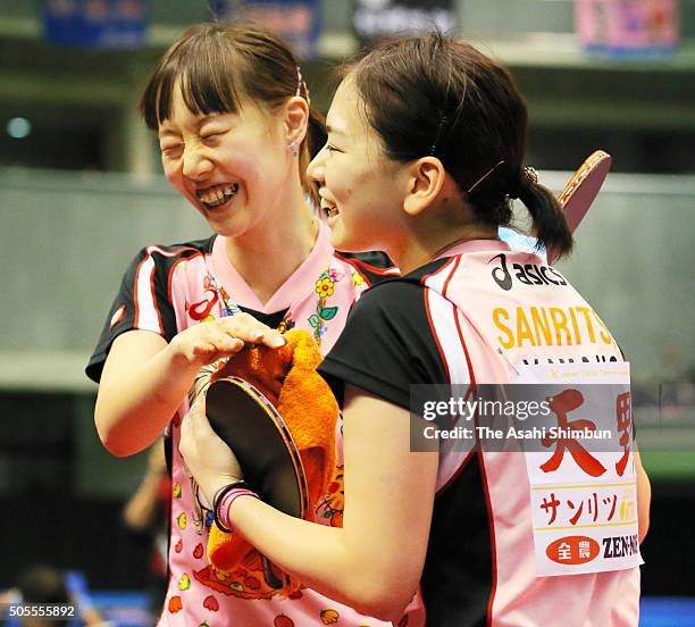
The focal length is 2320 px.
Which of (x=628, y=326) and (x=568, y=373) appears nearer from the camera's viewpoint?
(x=568, y=373)

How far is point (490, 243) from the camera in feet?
7.57

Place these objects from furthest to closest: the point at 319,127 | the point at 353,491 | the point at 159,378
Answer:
the point at 319,127 → the point at 159,378 → the point at 353,491

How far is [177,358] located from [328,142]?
12.3 inches

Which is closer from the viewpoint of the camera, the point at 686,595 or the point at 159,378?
the point at 159,378

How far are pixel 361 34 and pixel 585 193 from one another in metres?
12.7

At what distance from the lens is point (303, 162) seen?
3.14 meters

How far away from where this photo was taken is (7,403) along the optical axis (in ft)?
48.2

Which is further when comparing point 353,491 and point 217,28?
point 217,28

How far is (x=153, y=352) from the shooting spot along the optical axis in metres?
2.82

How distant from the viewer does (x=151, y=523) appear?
9141 mm

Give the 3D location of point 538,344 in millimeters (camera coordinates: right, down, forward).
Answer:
(180, 29, 2182)

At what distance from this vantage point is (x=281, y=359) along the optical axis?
2529mm

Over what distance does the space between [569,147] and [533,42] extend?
1246 millimetres

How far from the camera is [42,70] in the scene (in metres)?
17.6

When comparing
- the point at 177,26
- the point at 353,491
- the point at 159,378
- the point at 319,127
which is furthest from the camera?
the point at 177,26

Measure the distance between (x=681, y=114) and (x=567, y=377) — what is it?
17.0 m

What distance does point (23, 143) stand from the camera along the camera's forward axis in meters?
17.9

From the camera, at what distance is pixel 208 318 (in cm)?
297

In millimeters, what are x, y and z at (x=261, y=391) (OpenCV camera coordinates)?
(-93, 85, 2520)

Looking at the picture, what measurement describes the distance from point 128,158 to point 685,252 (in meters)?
5.48

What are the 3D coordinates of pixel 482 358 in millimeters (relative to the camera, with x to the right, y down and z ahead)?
(124, 41, 2135)

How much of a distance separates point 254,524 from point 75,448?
12.7m
